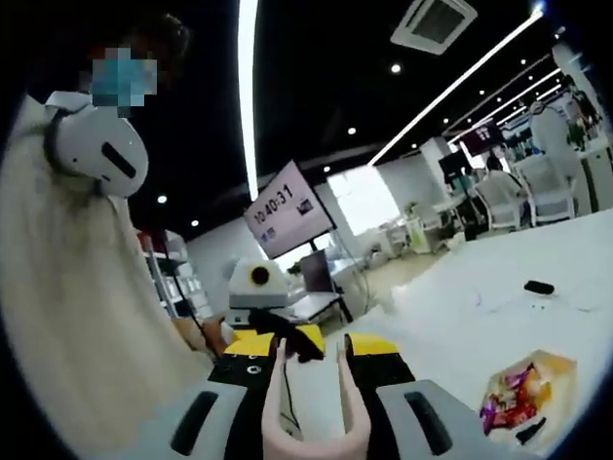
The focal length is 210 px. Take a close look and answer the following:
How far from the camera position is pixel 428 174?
5.642 m

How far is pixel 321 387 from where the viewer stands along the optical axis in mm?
469

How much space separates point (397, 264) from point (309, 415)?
14.026 feet

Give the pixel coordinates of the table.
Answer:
(542, 250)

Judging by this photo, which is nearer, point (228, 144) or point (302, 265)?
point (302, 265)

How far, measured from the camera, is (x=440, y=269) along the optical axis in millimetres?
862

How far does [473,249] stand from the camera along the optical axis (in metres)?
0.830

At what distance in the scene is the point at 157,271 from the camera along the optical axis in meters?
1.728

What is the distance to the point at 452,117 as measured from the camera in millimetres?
4089

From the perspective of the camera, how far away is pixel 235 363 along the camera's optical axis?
0.070 meters

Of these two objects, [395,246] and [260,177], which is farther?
[395,246]

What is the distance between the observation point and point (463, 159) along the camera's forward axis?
2.924 meters

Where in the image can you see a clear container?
(527,392)

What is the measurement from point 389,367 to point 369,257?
203.65 inches

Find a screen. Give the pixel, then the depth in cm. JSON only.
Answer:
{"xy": [287, 211], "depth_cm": 100.9}

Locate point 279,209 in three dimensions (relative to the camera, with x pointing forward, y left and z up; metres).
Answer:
(1.036, 0.138, 0.106)

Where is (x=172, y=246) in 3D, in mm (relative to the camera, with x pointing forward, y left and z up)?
(2807, 2160, -235)

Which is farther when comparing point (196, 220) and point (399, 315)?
point (196, 220)

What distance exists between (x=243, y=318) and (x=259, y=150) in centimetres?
341.9

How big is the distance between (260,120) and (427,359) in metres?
3.021
